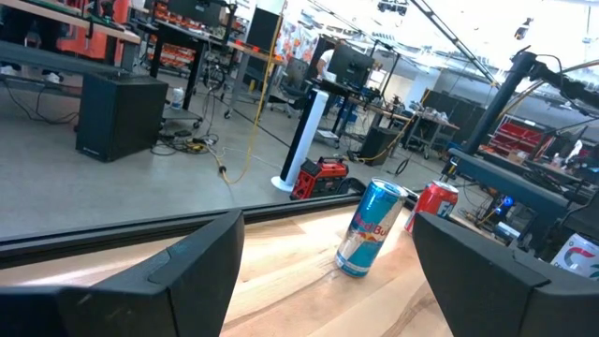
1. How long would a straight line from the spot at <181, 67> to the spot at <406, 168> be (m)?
3.523 meters
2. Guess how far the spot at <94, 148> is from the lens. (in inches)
77.9 inches
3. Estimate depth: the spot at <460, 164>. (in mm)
1133 millimeters
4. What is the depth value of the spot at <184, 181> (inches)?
85.1 inches
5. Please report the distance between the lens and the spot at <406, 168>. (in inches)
186.4 inches
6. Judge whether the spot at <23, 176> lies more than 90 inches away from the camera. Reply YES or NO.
NO
